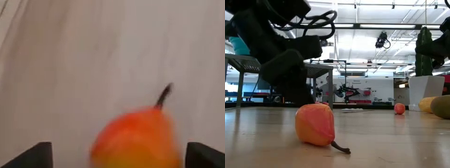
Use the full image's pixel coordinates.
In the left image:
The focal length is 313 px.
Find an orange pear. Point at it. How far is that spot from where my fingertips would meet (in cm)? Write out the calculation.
Where the fingertips would meet: pixel (121, 158), depth ≈ 11.0 cm
Orange pear: pixel (138, 158), depth ≈ 9.6 cm
Forward = object depth - fingertip depth = 9.6 - 11.0 = -1.4 cm
Right of the fingertips ≈ 0.4 cm
Down from the fingertips ≈ -0.3 cm
Distance = √(forward² + right² + down²) = √((-1.4)² + 0.4² + (-0.3)²) = 1.5 cm
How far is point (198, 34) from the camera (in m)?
0.14
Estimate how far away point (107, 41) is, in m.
0.14
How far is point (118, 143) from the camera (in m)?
0.10
